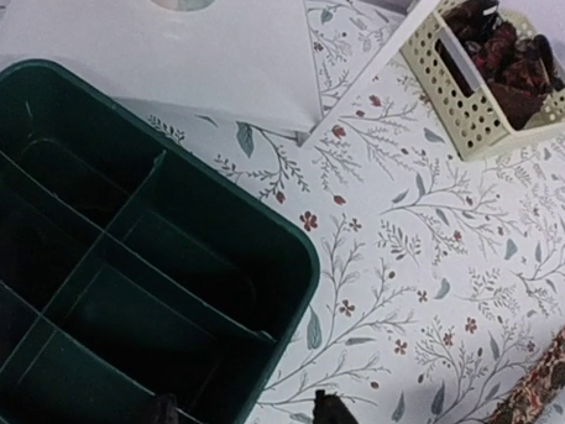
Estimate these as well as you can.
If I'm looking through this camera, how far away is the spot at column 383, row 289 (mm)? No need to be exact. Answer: From the viewpoint of this photo, the spot at column 383, row 289 is 357 millimeters away.
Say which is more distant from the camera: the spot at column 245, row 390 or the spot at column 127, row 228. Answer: Measured from the camera, the farther of the spot at column 245, row 390 and the spot at column 127, row 228 is the spot at column 127, row 228.
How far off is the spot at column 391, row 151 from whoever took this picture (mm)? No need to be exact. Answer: Along the camera's viewing axis, the spot at column 391, row 151 is 424 millimeters out.
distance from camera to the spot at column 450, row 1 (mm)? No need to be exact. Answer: Seen from the camera, the spot at column 450, row 1 lies at a depth of 478 millimeters.
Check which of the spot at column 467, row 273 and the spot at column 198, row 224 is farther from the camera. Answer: Of the spot at column 467, row 273 and the spot at column 198, row 224, the one farther from the camera is the spot at column 467, row 273.
